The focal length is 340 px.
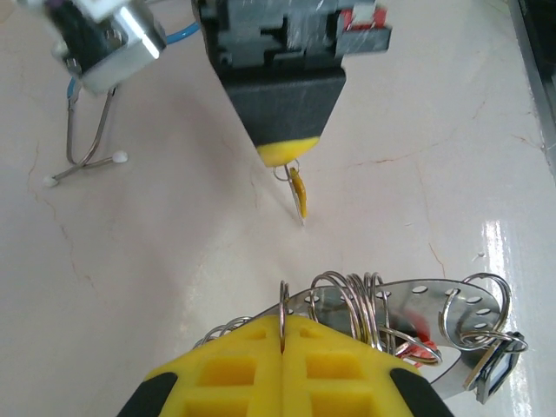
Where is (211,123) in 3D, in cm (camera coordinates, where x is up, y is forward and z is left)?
(8.3, 33.6, 6.6)

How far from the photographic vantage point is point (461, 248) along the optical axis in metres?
0.23

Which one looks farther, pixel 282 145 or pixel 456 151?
pixel 456 151

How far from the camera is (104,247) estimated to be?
0.29 meters

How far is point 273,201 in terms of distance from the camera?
0.28m

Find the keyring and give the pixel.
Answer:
(408,300)

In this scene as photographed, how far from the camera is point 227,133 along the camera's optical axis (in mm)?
326

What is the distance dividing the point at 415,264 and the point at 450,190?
0.07m

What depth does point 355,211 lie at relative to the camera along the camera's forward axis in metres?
0.26

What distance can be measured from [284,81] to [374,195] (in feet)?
0.46

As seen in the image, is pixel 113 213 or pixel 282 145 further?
pixel 113 213

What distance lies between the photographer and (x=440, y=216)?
24.5cm

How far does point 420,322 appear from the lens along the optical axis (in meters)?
0.12

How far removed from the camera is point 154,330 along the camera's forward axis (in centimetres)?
24.5

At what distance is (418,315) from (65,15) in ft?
0.55

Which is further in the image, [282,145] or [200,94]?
[200,94]

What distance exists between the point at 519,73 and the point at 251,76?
0.891ft

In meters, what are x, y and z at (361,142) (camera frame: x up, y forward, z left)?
(0.055, 0.290, -0.071)
